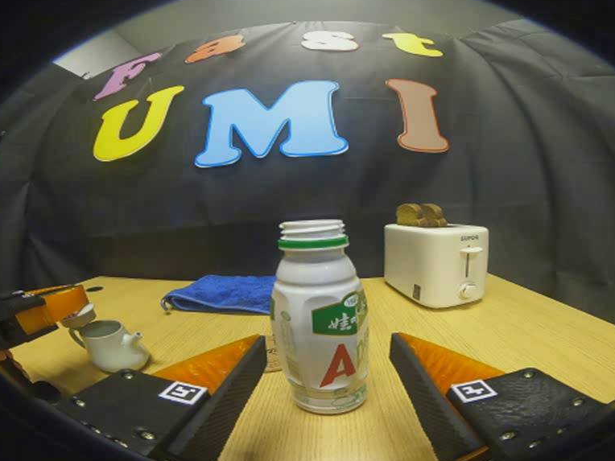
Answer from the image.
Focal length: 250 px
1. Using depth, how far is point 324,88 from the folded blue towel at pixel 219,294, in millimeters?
586 mm
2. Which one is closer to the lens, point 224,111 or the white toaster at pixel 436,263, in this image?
The white toaster at pixel 436,263
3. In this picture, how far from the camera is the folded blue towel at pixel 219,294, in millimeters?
399 mm
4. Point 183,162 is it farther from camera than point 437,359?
Yes
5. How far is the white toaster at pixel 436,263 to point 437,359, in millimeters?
273 mm
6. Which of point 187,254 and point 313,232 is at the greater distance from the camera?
Point 187,254
